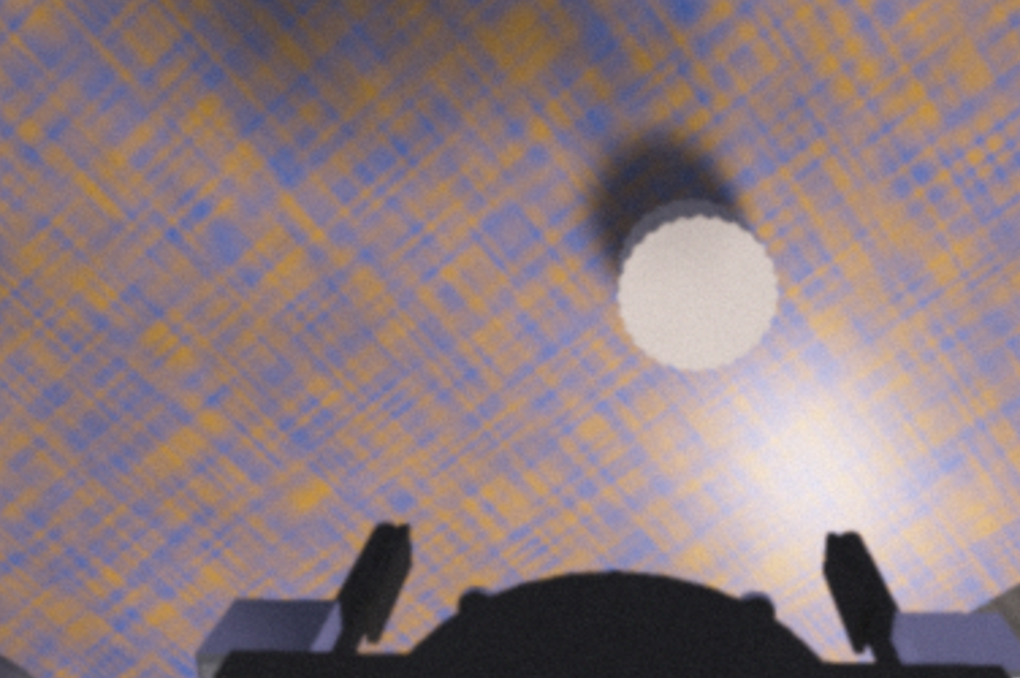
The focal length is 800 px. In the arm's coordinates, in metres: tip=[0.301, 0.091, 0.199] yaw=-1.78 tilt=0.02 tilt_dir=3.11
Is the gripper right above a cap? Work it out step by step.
Cap: at (695, 286)
Spot straight below the gripper: (619, 358)
Offset right in the picture ≈ 0.020 m
Offset up in the picture ≈ 0.031 m
Picture right, in the arm's axes = (cos(yaw), sin(yaw)) = (cos(-1.78), sin(-1.78)) = (-0.208, -0.978)
Picture up, in the arm's axes = (-sin(yaw), cos(yaw)) = (0.978, -0.208)
Move = offset right × picture right + offset up × picture up = 0.020 × (-0.208, -0.978) + 0.031 × (0.978, -0.208) = (0.026, -0.026) m
Goal = tip + move = (0.301, 0.091) + (0.026, -0.026) = (0.327, 0.065) m
Distance to move = √(0.026² + (-0.026)²) = 0.037 m
Lined up (within 0.02 m)? 0.037 ≥ 0.02, so no
